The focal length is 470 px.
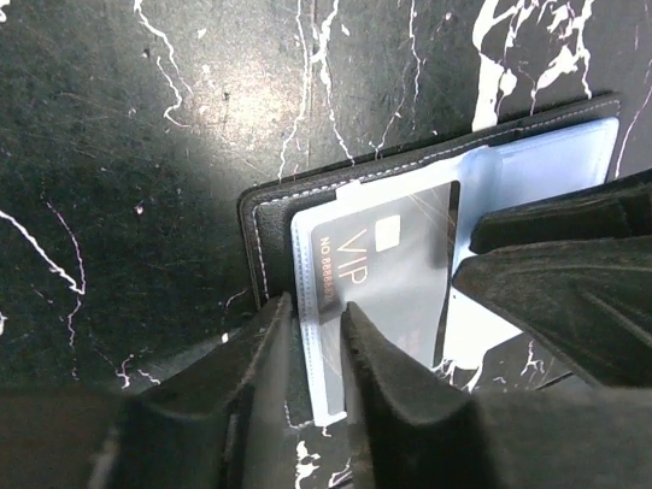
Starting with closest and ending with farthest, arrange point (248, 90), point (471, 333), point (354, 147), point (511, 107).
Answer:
1. point (248, 90)
2. point (354, 147)
3. point (511, 107)
4. point (471, 333)

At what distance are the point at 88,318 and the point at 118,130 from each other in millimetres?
52

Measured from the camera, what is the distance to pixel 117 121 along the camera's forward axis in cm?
10.4

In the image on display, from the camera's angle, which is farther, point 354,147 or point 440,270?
point 440,270

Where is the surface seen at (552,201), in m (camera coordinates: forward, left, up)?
(0.155, -0.074, 0.014)

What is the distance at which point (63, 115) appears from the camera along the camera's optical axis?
98mm

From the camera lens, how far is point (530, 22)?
14.7 cm

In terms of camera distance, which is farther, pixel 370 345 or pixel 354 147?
pixel 354 147

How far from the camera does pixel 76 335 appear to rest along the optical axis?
12.4 centimetres

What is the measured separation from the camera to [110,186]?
110 mm

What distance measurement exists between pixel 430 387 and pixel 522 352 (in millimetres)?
199

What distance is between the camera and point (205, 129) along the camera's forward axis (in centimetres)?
11.5

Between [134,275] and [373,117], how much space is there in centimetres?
7.9

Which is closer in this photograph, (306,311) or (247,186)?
(247,186)

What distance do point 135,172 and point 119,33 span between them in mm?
31

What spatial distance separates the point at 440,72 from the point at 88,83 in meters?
0.095

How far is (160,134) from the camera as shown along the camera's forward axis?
4.33 inches

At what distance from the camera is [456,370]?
0.087 m

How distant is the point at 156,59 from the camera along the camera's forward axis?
0.335 ft

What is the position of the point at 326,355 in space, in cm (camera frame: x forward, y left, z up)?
(17.1, 0.0, -4.0)

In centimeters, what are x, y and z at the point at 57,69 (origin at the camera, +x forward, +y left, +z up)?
(9.4, 5.4, 3.5)

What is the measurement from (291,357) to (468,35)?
0.384ft

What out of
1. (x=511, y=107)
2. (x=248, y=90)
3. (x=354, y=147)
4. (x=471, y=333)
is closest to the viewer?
(x=248, y=90)
